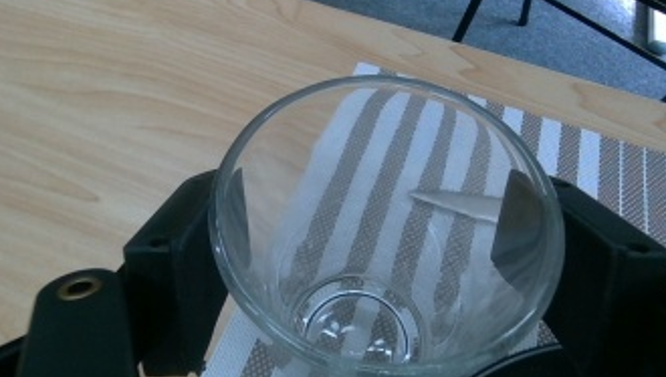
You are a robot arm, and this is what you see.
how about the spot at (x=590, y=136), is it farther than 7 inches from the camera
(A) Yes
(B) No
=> (A) Yes
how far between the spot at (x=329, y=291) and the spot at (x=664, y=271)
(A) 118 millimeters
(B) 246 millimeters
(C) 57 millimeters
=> (A) 118 millimeters
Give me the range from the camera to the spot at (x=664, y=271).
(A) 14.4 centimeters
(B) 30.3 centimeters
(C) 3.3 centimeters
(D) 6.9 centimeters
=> (D) 6.9 centimeters
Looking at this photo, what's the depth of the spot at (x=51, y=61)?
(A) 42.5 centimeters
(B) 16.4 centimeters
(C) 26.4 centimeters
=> (C) 26.4 centimeters
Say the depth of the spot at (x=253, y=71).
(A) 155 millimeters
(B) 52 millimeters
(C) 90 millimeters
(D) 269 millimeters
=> (D) 269 millimeters
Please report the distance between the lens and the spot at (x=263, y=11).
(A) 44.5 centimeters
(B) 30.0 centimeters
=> (B) 30.0 centimeters
